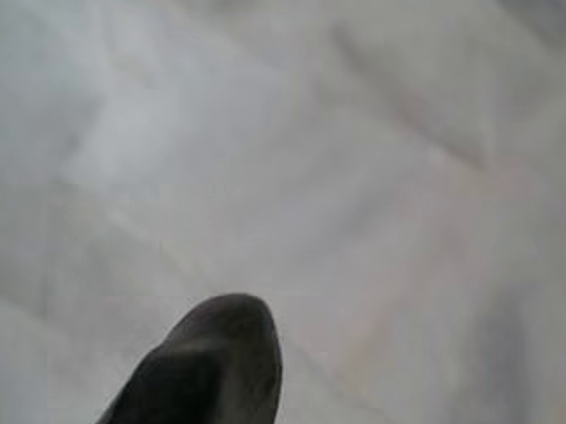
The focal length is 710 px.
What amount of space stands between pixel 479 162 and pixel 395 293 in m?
0.18

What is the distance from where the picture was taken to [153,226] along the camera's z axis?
784mm

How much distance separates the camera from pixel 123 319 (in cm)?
73.5

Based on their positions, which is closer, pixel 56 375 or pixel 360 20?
pixel 56 375

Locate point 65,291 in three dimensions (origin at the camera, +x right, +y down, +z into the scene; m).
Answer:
(-0.219, 0.083, 0.761)

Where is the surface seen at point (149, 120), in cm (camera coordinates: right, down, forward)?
(-14.6, -10.2, 83.8)

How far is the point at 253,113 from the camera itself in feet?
2.71

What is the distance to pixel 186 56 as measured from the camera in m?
0.86

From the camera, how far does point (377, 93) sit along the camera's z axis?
81.9 centimetres

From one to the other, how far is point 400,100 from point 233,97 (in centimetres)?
19.0

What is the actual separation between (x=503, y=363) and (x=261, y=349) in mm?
652

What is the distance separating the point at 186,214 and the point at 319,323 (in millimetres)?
190

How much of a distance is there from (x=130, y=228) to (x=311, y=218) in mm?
192

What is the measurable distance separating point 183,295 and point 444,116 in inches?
13.76

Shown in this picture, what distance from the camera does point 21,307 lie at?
76.3cm

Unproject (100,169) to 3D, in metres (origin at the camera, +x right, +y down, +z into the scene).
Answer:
(-0.197, -0.045, 0.823)

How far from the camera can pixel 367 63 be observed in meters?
0.83

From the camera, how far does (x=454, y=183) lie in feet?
2.54

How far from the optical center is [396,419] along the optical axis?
0.67 meters

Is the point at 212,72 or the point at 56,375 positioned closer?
the point at 56,375
